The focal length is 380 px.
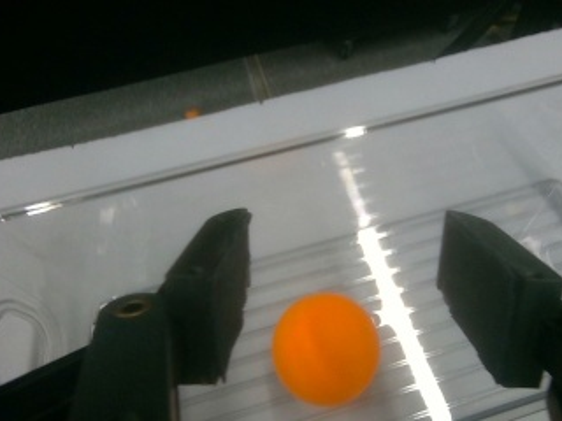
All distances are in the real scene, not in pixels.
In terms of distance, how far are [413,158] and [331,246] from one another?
7.2cm

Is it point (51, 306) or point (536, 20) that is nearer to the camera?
point (51, 306)

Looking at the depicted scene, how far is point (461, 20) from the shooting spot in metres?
1.308

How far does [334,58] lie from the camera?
1315mm

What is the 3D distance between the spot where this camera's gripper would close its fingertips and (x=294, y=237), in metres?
0.081

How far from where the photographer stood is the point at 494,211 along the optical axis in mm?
188

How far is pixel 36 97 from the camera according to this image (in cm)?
110.8

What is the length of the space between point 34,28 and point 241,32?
0.486 metres

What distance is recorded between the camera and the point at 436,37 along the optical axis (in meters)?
1.336

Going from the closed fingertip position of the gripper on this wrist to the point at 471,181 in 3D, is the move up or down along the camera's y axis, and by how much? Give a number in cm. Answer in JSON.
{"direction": "up", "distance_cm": 2.4}

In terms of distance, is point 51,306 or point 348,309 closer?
point 348,309

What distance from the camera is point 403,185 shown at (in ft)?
0.661

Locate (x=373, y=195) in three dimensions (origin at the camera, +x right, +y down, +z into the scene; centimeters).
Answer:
(4.9, -0.8, 20.0)

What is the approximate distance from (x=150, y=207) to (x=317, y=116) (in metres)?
0.116

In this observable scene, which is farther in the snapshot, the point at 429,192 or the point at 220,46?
the point at 220,46

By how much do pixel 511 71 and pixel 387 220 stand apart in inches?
6.10

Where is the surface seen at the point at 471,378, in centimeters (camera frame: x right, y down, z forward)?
(7.7, 6.8, 14.8)

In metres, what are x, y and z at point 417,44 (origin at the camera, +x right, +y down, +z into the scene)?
(0.487, -0.594, 1.326)

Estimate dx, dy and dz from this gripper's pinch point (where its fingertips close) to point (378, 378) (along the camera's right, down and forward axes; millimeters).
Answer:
(23, 60, 42)

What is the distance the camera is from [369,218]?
193mm

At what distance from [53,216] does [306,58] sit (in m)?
1.309

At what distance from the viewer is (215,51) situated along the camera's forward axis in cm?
110.2

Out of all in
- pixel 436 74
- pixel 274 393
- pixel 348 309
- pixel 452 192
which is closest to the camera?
pixel 348 309

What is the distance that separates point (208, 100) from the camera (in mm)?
1267

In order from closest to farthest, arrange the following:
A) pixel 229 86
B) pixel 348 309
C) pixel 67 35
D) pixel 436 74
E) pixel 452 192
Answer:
pixel 348 309
pixel 452 192
pixel 436 74
pixel 67 35
pixel 229 86

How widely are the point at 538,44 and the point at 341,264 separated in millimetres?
226

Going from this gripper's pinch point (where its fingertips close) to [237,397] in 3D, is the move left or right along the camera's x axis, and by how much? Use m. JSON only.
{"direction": "left", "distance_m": 0.035}
